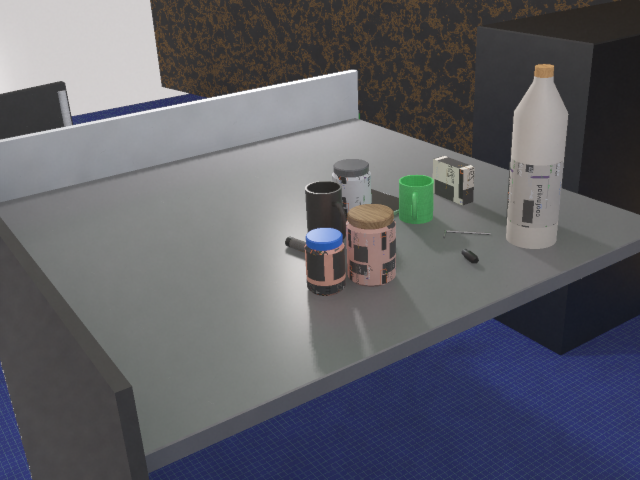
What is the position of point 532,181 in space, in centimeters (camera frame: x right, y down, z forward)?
(36.0, -9.9, 127.3)

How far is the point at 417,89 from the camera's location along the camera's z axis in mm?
4310

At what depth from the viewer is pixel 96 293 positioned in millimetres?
1248

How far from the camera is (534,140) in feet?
4.079

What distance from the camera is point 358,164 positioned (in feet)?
4.692

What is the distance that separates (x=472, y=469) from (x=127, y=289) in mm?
1159

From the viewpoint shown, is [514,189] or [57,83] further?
[57,83]

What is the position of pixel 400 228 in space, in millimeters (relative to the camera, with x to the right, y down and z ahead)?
(153, -22, 1428)

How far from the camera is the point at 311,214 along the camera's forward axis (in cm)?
133.7

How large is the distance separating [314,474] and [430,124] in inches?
107.72

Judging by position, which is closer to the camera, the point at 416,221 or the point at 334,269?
the point at 334,269

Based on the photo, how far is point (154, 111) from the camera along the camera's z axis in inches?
70.29

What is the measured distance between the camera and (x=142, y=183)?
1.720m

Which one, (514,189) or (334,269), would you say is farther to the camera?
(514,189)

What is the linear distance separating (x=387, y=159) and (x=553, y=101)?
0.607 meters

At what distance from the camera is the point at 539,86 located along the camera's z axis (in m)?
1.230

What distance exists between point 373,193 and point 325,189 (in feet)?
0.743
